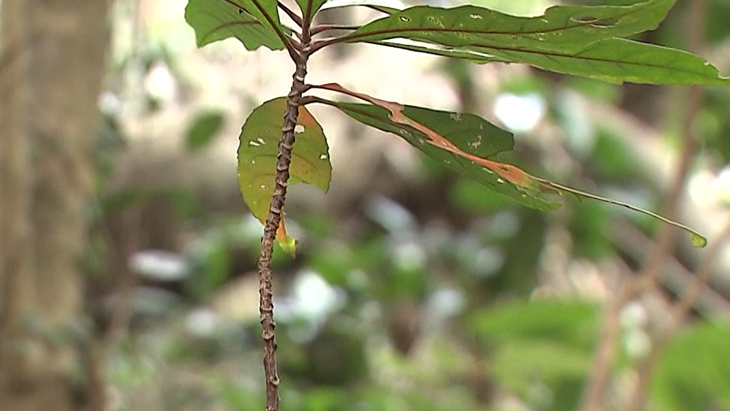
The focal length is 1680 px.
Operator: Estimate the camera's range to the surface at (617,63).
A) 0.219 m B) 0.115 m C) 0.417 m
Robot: C
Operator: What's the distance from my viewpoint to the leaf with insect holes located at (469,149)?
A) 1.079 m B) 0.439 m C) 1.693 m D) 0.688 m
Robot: B
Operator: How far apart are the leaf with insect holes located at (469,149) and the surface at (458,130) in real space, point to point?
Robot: 0.006 m.
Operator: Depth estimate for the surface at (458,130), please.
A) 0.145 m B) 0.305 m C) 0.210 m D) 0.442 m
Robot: D
